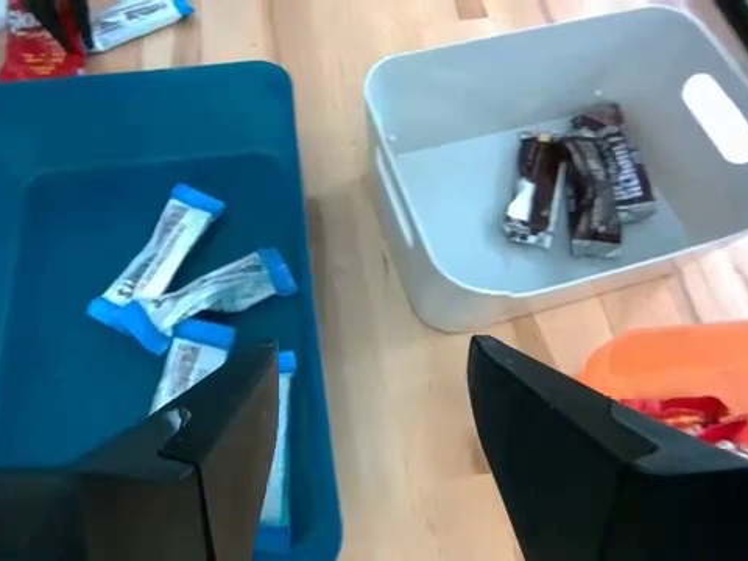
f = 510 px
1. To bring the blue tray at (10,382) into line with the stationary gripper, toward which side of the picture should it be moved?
right
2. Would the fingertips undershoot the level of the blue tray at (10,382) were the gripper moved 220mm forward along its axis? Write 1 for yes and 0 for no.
0
